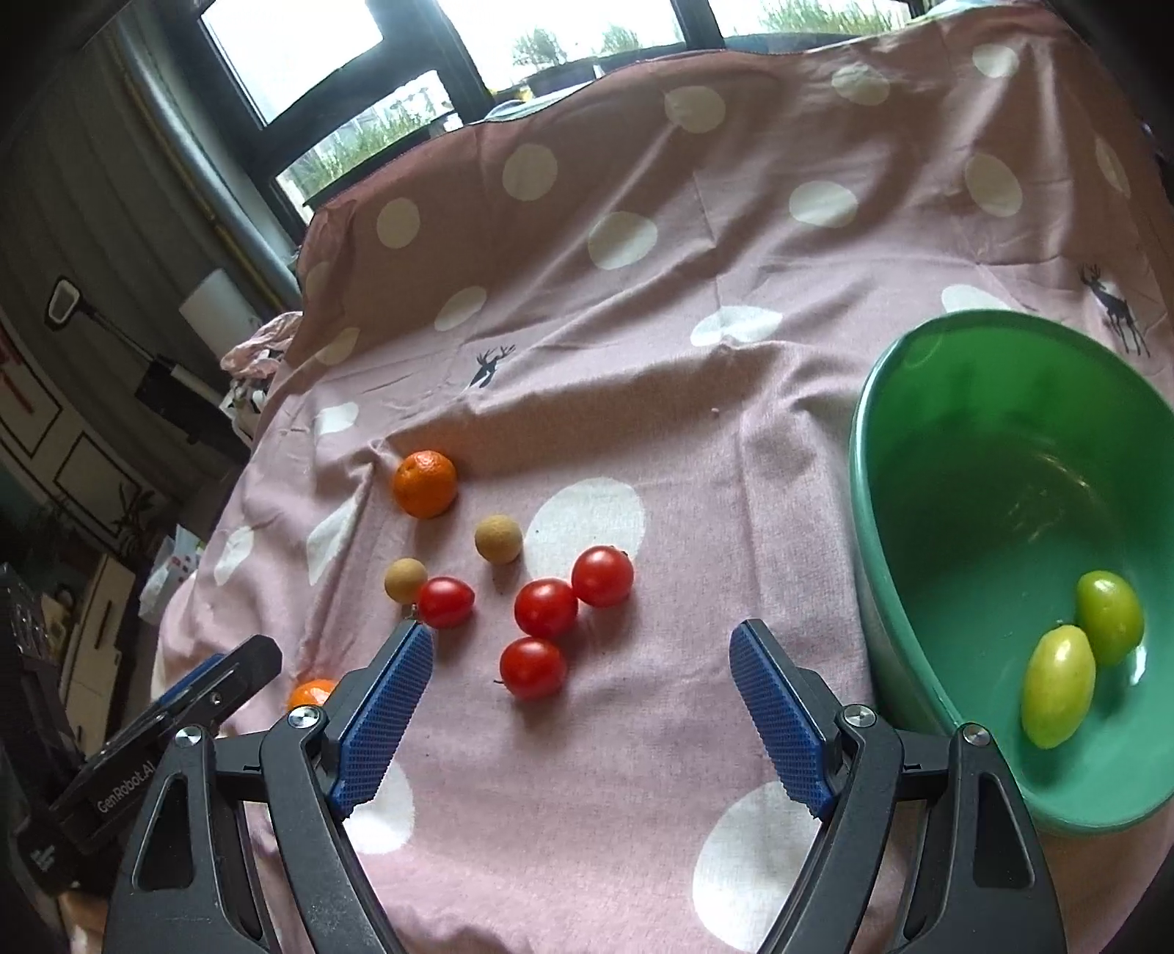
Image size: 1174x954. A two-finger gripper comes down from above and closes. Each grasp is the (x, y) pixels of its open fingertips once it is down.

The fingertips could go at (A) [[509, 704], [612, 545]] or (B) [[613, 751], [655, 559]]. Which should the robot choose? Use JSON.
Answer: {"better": "A", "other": "slips"}

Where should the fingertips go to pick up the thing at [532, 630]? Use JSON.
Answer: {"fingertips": [[496, 665], [649, 560]]}

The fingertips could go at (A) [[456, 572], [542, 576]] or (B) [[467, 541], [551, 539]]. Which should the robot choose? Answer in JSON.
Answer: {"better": "B", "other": "slips"}

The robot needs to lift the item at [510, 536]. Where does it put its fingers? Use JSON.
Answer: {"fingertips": [[464, 566], [544, 520]]}

